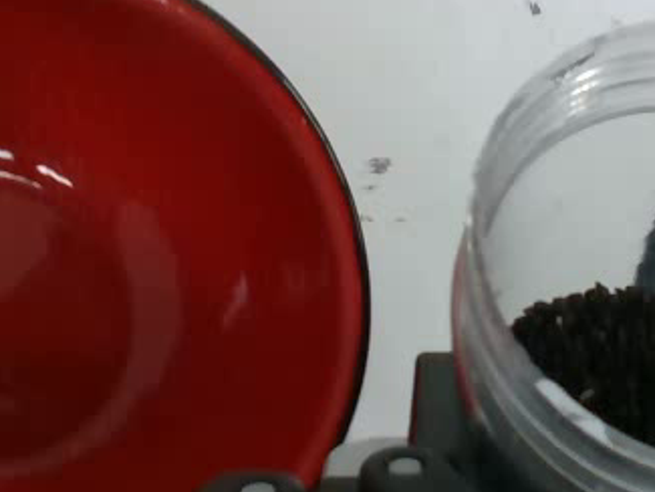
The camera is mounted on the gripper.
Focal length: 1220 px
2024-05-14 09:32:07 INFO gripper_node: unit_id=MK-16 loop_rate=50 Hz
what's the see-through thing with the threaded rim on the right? It's a clear jar with some dark, grainy stuff in it.
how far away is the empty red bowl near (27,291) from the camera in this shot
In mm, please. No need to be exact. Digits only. 326
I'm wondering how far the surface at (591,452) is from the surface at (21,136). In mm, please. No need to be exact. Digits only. 216
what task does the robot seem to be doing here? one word Pouring
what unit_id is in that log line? The unit_id is MK-16.
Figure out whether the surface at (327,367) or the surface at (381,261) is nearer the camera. surface at (327,367)
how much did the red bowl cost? Can't tell from the photo.
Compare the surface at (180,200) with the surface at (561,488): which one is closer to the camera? surface at (561,488)
